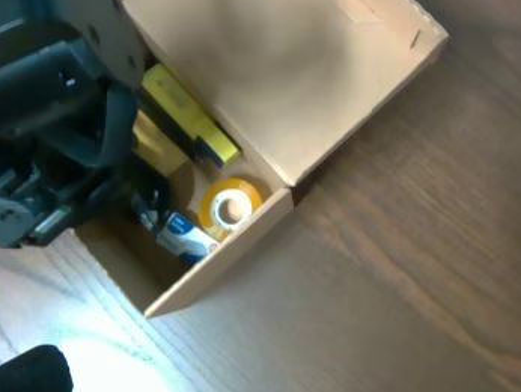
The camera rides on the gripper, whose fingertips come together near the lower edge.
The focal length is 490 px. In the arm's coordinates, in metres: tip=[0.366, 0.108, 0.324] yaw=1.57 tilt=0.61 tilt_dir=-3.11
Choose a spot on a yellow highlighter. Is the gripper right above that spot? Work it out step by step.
Yellow highlighter: pixel (160, 85)
Spot straight below the gripper: (304, 315)
Error right in the image ~ -0.124 m
Error up in the image ~ 0.194 m
Image right, in the arm's axes = (cos(yaw), sin(yaw)) = (cos(1.57), sin(1.57)) = (0.001, 1.000)
Image up, in the arm's axes = (-sin(yaw), cos(yaw)) = (-1.000, 0.001)
Move = error right * image right + error up * image up = -0.124 * (0.001, 1.000) + 0.194 * (-1.000, 0.001) = (-0.194, -0.124) m
New position = tip + move = (0.366, 0.108) + (-0.194, -0.124) = (0.172, -0.016) m
Distance to move = sqrt((-0.194)**2 + (-0.124)**2) = 0.230 m
Lined up (within 0.02 m)? 0.230 >= 0.02, so no
